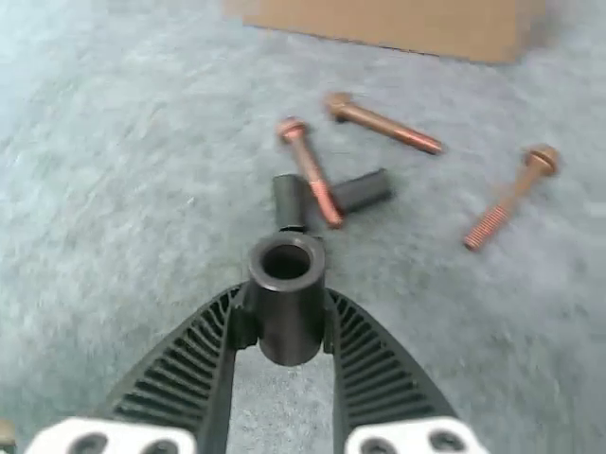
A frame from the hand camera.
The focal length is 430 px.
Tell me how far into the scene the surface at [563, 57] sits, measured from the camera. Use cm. 28.4 centimeters
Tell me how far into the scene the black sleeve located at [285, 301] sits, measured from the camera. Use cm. 9.8 centimeters
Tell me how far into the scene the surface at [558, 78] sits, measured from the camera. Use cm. 27.9 centimeters
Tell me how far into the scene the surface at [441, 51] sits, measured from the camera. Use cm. 28.6 centimeters
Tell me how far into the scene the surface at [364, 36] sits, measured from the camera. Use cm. 29.5 centimeters
